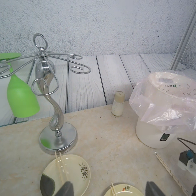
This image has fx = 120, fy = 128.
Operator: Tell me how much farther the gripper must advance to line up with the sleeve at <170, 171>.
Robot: 9.8 inches
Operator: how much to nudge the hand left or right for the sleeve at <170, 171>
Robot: right 9.2 inches
